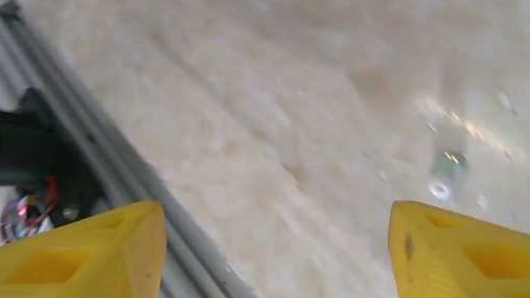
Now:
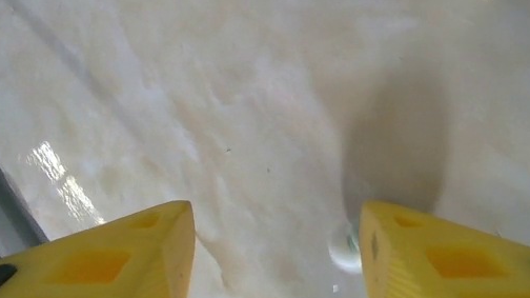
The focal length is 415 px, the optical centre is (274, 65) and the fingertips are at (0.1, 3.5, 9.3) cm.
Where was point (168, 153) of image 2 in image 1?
[271, 125]
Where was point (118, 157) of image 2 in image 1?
[238, 134]
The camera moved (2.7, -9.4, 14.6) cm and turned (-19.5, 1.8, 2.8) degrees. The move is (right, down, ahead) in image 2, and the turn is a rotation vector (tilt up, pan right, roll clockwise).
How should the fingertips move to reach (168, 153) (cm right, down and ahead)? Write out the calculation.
In image 1: (271, 125)
Lens distortion: small
With the camera's turn undone = (271, 125) rotated by (19.5, -1.8, -2.8) degrees = (257, -17)
Parallax in y = -17 − 153 = -170 px
Pixels from centre = -17 − 65 = -82 px
Depth = (focal length × move down − pixels from centre × move ahead) / parallax = (415 × (-9.4) − (-82) × 14.6) / (-170) = (-3901 − (-1197.2)) / (-170) = -2703.8 / (-170) = 15.9 cm
Right of the camera = (x − centre x) × depth / focal length = (168 − 274) × 15.9 / 415 = -4.1 cm
Down from the camera = (y − centre y) × depth / focal length = (153 − 65) × 15.9 / 415 = 3.4 cm
Offset = (right, down, depth) − fingertips = (-4.1, 3.4, 15.9) − (0.1, 3.5, 9.3) = (-4.2, -0.1, 6.6) cm
Between the fingers? no
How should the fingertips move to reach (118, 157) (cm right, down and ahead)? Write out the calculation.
In image 1: (238, 134)
Lens distortion: small
With the camera's turn undone = (238, 134) rotated by (19.5, -1.8, -2.8) degrees = (225, -7)
Parallax in y = -7 − 157 = -164 px
Pixels from centre = -7 − 65 = -72 px
Depth = (focal length × move down − pixels from centre × move ahead) / parallax = (415 × (-9.4) − (-72) × 14.6) / (-164) = (-3901 − (-1051.2)) / (-164) = -2849.8 / (-164) = 17.4 cm
Right of the camera = (x − centre x) × depth / focal length = (118 − 274) × 17.4 / 415 = -6.5 cm
Down from the camera = (y − centre y) × depth / focal length = (157 − 65) × 17.4 / 415 = 3.9 cm
Offset = (right, down, depth) − fingertips = (-6.5, 3.9, 17.4) − (0.1, 3.5, 9.3) = (-6.6, 0.4, 8.1) cm
Between the fingers? no
